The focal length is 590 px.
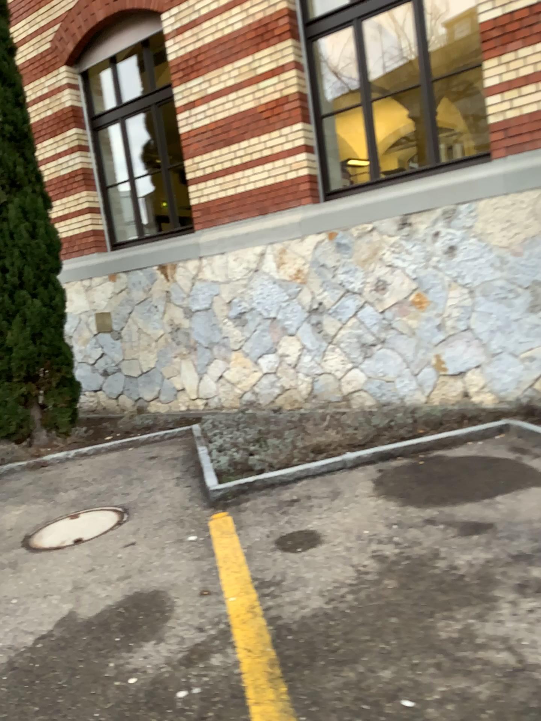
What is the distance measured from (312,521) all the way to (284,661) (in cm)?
126

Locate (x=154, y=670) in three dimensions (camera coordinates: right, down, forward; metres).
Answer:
(-0.44, 1.23, 2.29)

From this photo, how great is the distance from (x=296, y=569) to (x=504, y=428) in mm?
2360

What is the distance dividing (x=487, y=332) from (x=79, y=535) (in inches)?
140

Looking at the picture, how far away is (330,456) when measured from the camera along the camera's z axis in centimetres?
452

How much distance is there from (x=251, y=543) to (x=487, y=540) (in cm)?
124

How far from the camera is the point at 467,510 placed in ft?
10.5

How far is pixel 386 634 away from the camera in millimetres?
2270

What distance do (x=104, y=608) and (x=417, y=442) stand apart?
8.41 ft

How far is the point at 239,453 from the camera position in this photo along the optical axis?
4.53 m

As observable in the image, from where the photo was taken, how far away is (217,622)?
2.55m

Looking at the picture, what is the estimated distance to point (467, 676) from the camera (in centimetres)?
197

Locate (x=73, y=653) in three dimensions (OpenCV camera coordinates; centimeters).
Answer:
(-83, 127, 250)

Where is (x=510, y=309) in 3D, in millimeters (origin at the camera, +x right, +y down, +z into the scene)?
(1948, -346, 4801)

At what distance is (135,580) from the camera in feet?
10.1

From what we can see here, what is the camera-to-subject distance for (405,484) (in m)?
3.75

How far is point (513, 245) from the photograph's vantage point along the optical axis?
469 centimetres

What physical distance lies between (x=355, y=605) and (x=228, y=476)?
6.65 ft
